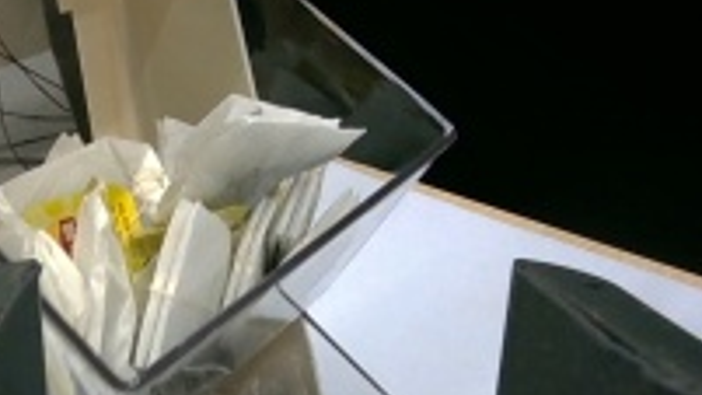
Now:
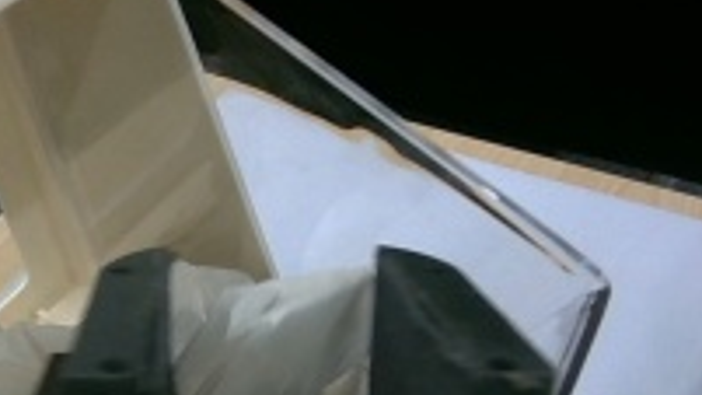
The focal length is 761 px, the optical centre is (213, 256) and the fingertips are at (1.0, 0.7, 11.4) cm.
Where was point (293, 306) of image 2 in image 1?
[267, 119]
